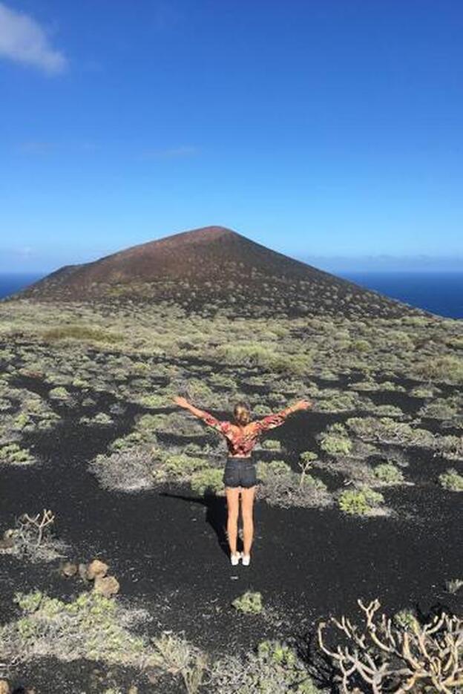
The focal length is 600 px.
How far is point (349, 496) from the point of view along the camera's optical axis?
38.1ft

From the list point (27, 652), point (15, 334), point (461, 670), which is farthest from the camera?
point (15, 334)

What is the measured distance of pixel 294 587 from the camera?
27.3 feet

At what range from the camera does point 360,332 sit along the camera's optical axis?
148 ft

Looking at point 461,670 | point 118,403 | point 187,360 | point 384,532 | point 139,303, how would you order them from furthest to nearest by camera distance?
point 139,303, point 187,360, point 118,403, point 384,532, point 461,670

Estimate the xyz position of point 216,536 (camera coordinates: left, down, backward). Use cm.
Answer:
(25, 315, -993)

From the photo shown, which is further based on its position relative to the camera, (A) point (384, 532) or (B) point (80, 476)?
(B) point (80, 476)

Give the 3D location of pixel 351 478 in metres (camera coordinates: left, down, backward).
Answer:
(-2.63, 2.88, -13.09)

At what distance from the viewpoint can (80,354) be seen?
30.2m

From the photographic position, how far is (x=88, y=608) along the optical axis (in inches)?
297

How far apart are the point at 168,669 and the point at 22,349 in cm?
2637

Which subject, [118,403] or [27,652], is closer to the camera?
[27,652]

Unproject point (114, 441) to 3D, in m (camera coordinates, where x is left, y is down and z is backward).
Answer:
(2.99, 2.41, -15.30)

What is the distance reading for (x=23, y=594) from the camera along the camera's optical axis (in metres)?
7.82

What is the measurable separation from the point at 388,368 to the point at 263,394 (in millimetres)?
8810

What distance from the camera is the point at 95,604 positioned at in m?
7.66

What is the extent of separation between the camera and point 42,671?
6418 millimetres

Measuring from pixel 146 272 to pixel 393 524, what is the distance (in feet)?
216

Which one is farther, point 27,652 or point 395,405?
point 395,405

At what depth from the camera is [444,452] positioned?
1524cm

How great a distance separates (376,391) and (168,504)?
1399cm

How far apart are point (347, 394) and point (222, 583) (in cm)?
1455

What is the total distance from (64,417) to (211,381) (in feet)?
25.9
